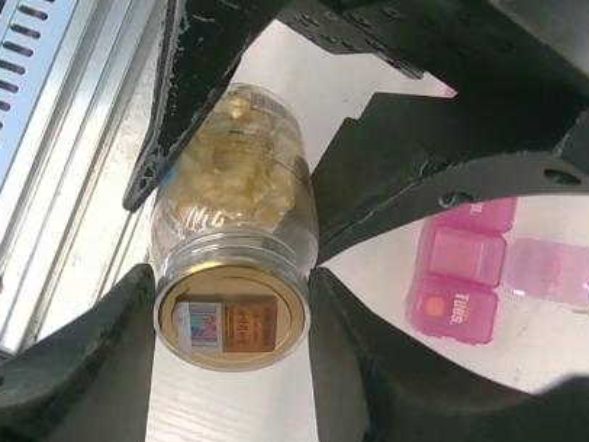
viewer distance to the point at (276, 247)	14.1 centimetres.
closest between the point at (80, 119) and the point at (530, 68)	The point at (530, 68).
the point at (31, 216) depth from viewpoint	29.5 centimetres.
